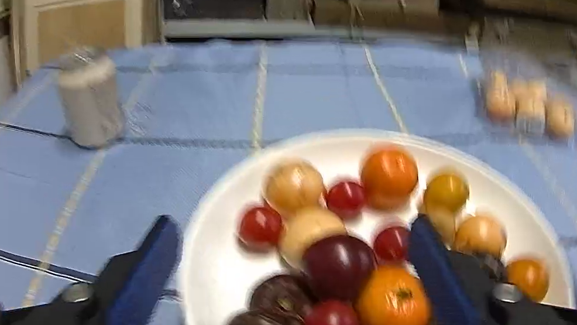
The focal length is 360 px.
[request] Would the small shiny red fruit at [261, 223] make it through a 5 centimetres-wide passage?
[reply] Yes
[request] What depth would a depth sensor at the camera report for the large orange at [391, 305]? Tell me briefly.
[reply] Roughly 16.6 centimetres from the viewpoint.
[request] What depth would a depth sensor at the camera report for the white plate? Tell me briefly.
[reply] The depth is 21.2 centimetres.
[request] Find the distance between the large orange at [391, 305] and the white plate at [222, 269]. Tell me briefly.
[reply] About 10.6 centimetres.
